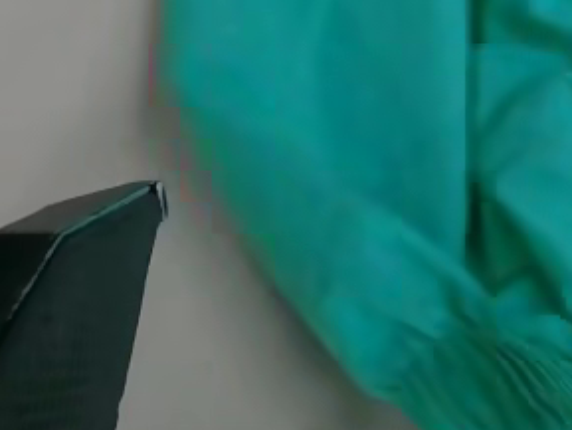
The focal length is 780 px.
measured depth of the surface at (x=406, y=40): 17.3 centimeters.
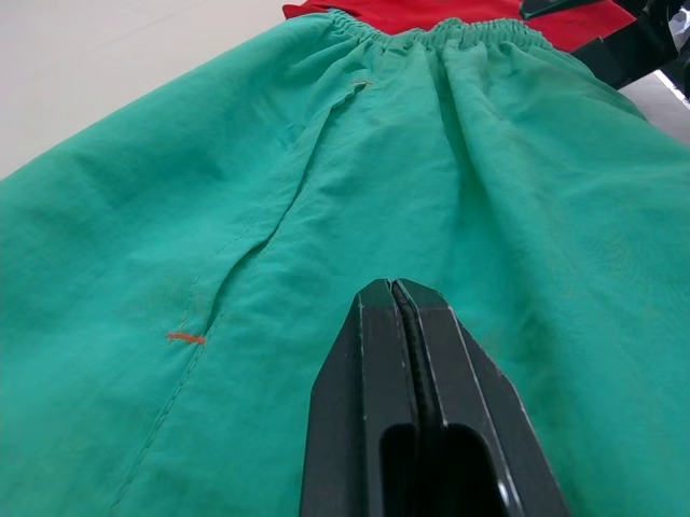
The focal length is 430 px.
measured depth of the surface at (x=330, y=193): 12.4 centimeters.
